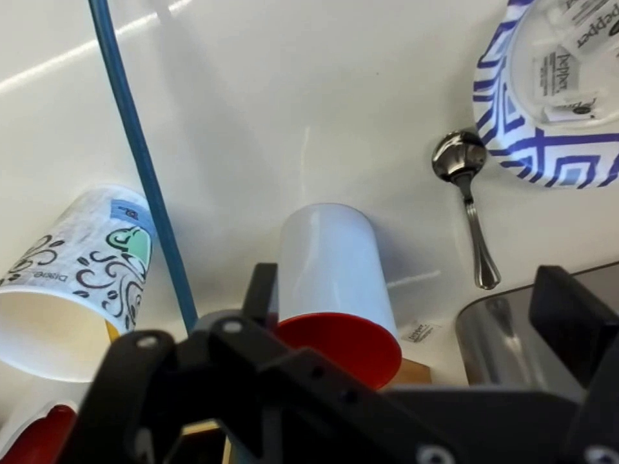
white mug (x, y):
(329, 263)
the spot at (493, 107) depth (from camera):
26.8 centimetres
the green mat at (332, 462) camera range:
not in frame
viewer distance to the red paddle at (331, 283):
not in view
